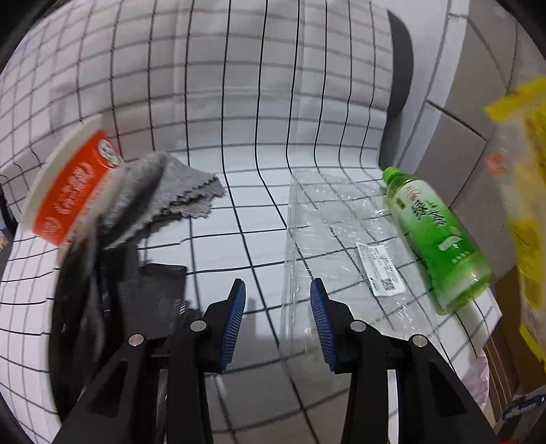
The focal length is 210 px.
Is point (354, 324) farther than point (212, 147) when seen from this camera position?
No

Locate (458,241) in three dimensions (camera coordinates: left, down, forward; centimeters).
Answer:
(-17.8, 1.6, 14.8)

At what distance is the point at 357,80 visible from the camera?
25.3 centimetres

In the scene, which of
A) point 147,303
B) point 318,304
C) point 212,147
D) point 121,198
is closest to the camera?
point 318,304

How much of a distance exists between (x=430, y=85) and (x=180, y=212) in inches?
21.88

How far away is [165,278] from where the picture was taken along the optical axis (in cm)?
14.4

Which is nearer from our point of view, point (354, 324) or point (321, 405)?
point (354, 324)

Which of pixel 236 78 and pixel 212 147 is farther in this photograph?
pixel 212 147

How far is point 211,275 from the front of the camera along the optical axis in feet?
0.54

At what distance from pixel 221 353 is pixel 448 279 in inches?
7.97

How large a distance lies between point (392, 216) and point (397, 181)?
1.84 inches

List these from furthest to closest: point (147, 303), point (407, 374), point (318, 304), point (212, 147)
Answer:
point (212, 147), point (147, 303), point (318, 304), point (407, 374)

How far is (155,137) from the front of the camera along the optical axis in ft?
0.78

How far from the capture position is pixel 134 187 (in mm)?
171

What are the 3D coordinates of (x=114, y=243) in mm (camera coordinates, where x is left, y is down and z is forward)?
(147, 18, 158)

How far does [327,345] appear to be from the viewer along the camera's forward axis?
74mm

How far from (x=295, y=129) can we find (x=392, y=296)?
9.58 inches

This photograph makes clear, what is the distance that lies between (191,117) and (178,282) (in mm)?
207

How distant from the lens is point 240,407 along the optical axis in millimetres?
95

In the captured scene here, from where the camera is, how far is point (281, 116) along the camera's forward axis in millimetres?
269

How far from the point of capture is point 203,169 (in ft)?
0.94

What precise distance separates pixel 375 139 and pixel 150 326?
1.315 feet

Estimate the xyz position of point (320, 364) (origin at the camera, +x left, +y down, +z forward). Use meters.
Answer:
(-0.034, 0.102, 0.126)
